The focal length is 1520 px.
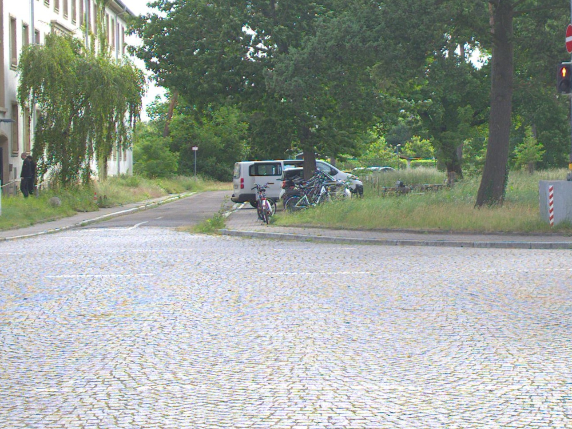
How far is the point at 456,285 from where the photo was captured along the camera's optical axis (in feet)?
62.4

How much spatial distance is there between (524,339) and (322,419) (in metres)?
4.55

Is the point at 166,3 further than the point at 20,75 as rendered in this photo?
No

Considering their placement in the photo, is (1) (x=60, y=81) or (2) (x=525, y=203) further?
(1) (x=60, y=81)

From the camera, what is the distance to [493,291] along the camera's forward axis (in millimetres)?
18083

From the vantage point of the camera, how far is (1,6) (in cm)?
5686

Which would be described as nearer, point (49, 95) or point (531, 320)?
point (531, 320)

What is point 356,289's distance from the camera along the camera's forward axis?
1862cm

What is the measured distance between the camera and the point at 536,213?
3731 centimetres

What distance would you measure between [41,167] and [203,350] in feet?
155

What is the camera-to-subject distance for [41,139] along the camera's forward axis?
216ft

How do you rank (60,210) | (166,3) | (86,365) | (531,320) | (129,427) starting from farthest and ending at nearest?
(166,3) > (60,210) > (531,320) > (86,365) > (129,427)

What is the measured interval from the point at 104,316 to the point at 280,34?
34.5m

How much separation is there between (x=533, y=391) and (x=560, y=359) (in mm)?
1712

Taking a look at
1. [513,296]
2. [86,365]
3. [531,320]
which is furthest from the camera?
[513,296]

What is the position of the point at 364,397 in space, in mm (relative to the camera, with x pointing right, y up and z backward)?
(513, -1189, -9955)

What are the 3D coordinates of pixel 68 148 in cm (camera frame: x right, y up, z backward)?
(-868, 261, -6108)

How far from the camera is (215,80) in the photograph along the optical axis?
49.8m

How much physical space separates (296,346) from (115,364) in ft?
5.78

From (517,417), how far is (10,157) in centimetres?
5036

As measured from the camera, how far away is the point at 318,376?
35.6 ft

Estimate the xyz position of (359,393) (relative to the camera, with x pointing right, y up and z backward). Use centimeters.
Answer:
(49, -117, -1006)

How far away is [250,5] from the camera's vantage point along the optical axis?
49.6m
